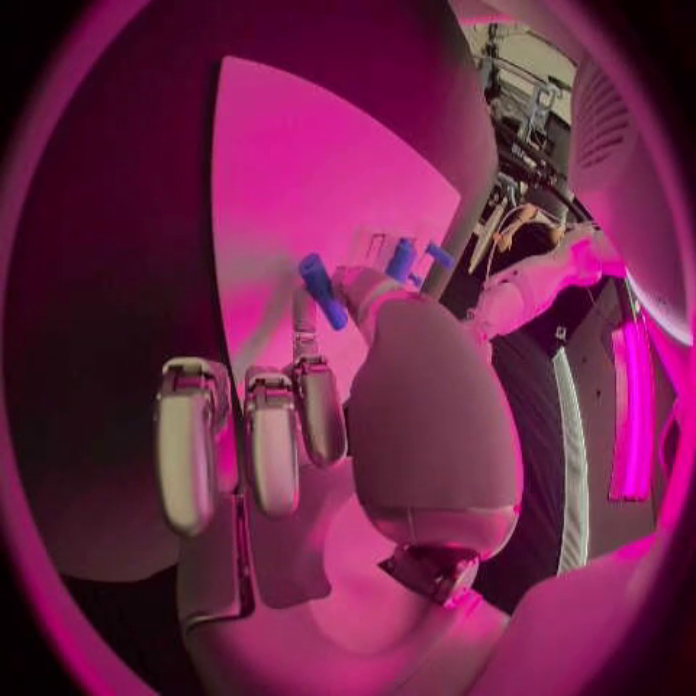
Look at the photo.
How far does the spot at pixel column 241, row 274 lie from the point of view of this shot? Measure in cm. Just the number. 9.8
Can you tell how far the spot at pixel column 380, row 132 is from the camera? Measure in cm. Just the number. 10.4
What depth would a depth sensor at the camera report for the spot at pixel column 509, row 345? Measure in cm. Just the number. 162.8
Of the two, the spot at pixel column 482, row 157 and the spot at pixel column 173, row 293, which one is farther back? spot at pixel column 482, row 157
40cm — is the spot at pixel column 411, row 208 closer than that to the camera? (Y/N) Y
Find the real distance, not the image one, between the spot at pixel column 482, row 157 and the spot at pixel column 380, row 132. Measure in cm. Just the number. 35.1
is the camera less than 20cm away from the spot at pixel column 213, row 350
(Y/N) Y
